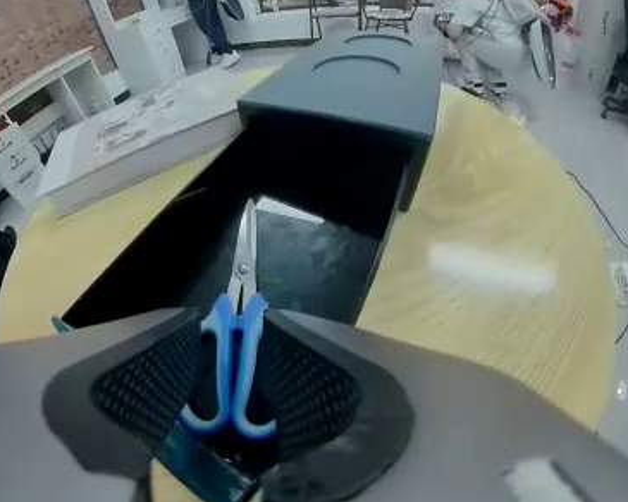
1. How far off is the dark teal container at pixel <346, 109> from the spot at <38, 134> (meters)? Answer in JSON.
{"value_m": 2.625}
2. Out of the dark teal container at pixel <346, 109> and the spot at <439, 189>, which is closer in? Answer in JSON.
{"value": "dark teal container at pixel <346, 109>"}
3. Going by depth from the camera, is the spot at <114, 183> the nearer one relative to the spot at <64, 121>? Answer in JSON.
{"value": true}
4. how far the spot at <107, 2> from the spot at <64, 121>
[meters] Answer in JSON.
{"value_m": 1.354}
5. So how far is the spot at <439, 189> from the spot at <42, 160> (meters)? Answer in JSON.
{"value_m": 2.710}
